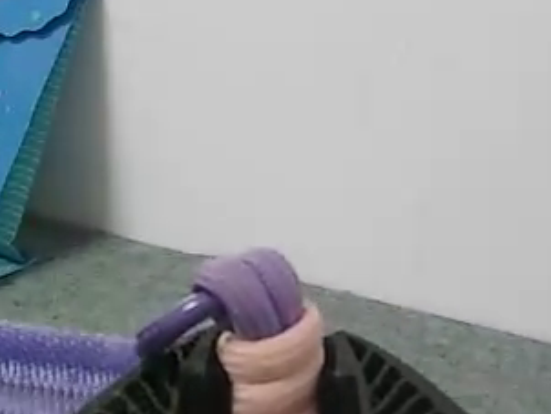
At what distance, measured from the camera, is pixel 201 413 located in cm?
11.2

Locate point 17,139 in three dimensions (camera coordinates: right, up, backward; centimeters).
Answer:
(-18.6, 4.9, -61.0)

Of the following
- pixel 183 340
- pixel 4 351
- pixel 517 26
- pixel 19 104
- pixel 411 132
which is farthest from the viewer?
pixel 19 104

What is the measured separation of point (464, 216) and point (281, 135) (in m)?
0.146

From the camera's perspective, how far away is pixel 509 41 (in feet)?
1.656

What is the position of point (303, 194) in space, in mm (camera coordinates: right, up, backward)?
(21, 10, -614)

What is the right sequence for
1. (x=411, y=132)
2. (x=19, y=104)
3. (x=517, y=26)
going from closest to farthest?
(x=517, y=26) → (x=411, y=132) → (x=19, y=104)

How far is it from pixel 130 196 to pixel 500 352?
0.326m

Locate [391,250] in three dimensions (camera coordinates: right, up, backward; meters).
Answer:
(0.085, -0.032, -0.596)

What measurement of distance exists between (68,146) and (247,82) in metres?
0.188

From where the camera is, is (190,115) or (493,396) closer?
(493,396)

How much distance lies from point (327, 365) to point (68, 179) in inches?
24.78

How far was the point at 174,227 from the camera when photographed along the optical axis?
682 mm

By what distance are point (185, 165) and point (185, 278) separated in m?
0.089

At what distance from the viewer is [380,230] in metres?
0.595

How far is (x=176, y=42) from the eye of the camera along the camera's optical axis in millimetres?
620

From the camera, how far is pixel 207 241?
0.672 metres

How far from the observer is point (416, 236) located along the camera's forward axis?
58.3cm

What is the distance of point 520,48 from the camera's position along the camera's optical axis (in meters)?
0.503

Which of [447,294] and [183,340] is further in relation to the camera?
[447,294]

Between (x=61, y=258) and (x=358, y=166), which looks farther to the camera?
(x=61, y=258)

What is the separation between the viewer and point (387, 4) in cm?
53.4

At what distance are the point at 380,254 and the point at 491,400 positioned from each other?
0.143m
